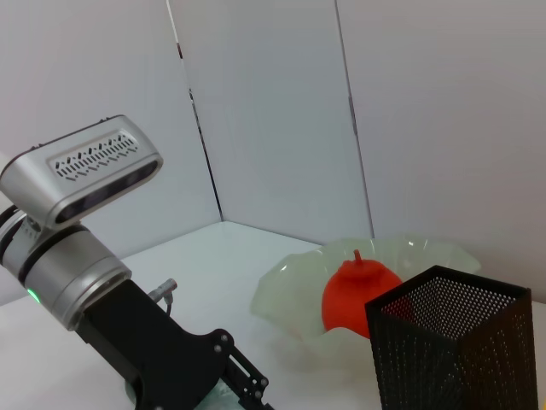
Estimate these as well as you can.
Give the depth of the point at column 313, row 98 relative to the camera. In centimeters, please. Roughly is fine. I'd estimate 67 centimeters.
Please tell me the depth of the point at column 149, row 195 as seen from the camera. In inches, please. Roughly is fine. Approximately 36 inches.
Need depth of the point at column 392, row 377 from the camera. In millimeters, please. The point at column 392, row 377 sits about 329 millimeters away.
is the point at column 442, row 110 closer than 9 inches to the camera no
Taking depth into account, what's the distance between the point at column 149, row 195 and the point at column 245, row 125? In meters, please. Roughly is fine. The distance is about 0.23 meters.
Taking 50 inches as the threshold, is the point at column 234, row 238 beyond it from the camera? no
